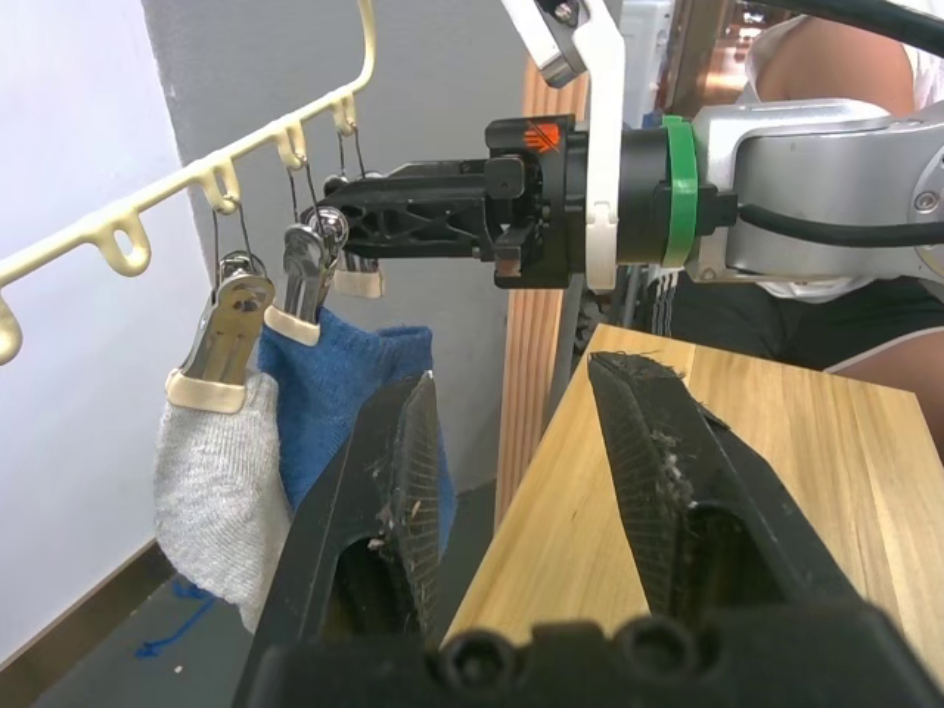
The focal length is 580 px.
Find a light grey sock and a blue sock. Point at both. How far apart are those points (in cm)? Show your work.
Light grey sock: at (221, 508), depth: about 15.4 cm
Blue sock: at (326, 379), depth: about 19.5 cm
Gap across the image: about 3.8 cm
Depth gap = 19.5 - 15.4 = 4.1 cm
Distance = sqrt(gap across the image^2 + depth gap^2) = sqrt(3.8^2 + 4.1^2) = 5.6 cm
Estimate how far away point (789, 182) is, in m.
0.18
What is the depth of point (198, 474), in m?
0.15
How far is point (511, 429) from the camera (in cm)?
61.1
